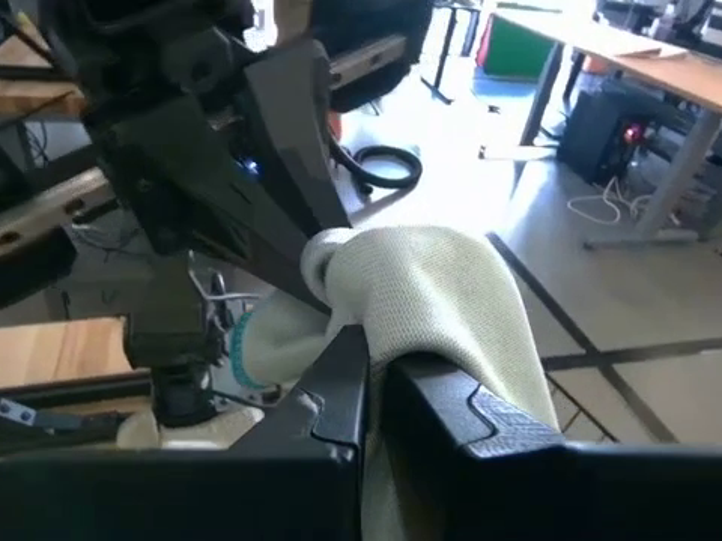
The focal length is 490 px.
Roughly how far is pixel [498, 239] from pixel [570, 242] in the actual scene? Use a full sentence. Answer: Measured point to point, pixel [498, 239] and pixel [570, 242] are 0.41 m apart.
Measured from the camera, is pixel [384, 139] farther than pixel [464, 119]? Answer yes or no. Answer: No.
Quick one: how much further out is pixel [459, 125] than pixel [671, 212]? Use a full sentence. Answer: From the viewpoint, pixel [459, 125] is farther than pixel [671, 212] by approximately 1.33 m.
How much extra depth does pixel [498, 239] have over pixel [342, 371]? Use a full sentence. Answer: In this image, pixel [498, 239] is behind pixel [342, 371] by roughly 2.56 m.
How far off is pixel [464, 119] from pixel [384, 139]? Use a full sentence. Answer: Measured in 3D, the distance from pixel [384, 139] to pixel [464, 119] is 0.96 m.
dist pixel [342, 371] to pixel [671, 212]? Use a full sentence. Answer: Measured point to point, pixel [342, 371] and pixel [671, 212] are 3.13 m apart.
Pixel [570, 242]: more than 5 m from the lens or not? Answer yes or no. Answer: No.
